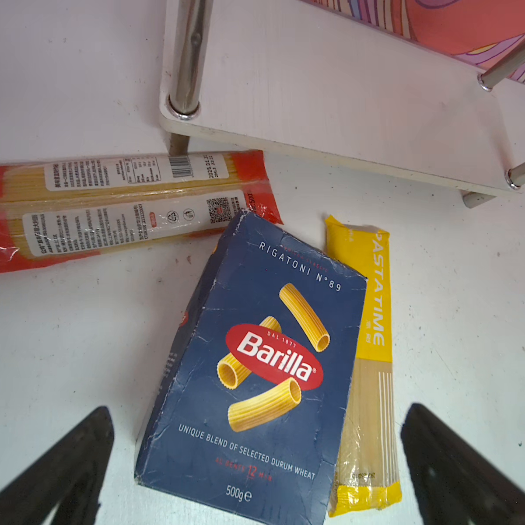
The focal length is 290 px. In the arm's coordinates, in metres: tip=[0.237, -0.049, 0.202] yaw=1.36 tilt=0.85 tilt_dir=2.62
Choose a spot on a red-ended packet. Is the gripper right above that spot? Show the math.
Red-ended packet: at (100, 204)
Spot straight below the gripper: (194, 394)
Error right in the picture ≈ -0.083 m
Error up in the picture ≈ 0.141 m
Picture right, in the arm's axes = (cos(yaw), sin(yaw)) = (cos(1.36), sin(1.36)) = (0.209, 0.978)
Picture up, in the arm's axes = (-sin(yaw), cos(yaw)) = (-0.978, 0.209)
Move = error right · picture right + error up · picture up = -0.083 · (0.209, 0.978) + 0.141 · (-0.978, 0.209) = (-0.155, -0.052) m
New position = tip + move = (0.237, -0.049) + (-0.155, -0.052) = (0.082, -0.101) m
Length of the move = √((-0.155)² + (-0.052)²) = 0.163 m
Lined up (within 0.02 m)? 0.163 ≥ 0.02, so no
